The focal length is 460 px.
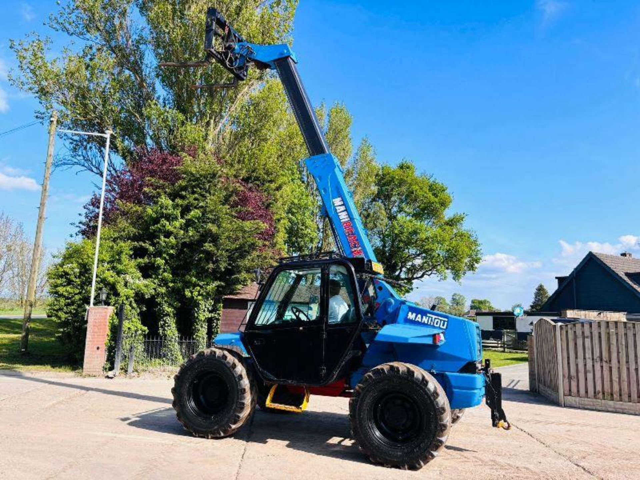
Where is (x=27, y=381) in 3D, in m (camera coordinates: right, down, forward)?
(-6.83, 3.31, 10.83)

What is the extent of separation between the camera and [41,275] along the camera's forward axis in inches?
1805

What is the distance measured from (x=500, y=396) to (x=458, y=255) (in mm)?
31349

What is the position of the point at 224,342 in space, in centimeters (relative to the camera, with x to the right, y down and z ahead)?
(-136, 146, 659)

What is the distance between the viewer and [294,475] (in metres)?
4.76

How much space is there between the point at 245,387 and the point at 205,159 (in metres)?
12.6

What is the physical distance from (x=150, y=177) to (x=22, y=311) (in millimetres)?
45033

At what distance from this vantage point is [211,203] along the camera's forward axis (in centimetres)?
1500

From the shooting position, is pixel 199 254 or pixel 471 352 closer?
pixel 471 352

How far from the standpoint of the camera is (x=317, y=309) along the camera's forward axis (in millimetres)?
5969

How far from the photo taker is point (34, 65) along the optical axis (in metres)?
18.9

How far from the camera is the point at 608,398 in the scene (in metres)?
9.18

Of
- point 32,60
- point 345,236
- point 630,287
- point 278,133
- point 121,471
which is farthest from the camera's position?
point 630,287

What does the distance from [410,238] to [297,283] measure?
99.6 ft

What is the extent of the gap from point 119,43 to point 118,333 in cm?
1434

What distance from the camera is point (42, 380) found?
11125 millimetres

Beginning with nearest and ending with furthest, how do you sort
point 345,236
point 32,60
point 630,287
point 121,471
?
point 121,471, point 345,236, point 32,60, point 630,287

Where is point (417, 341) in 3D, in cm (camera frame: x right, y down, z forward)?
(117, 122, 553)

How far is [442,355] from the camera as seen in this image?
5.73 metres

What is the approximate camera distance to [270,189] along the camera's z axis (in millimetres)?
21094

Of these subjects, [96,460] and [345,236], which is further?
[345,236]

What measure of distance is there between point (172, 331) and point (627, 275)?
30.1 meters

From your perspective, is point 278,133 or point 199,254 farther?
point 278,133
